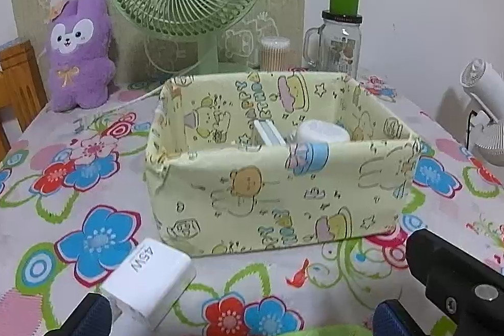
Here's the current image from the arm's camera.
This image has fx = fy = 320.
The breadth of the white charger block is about 2 in.
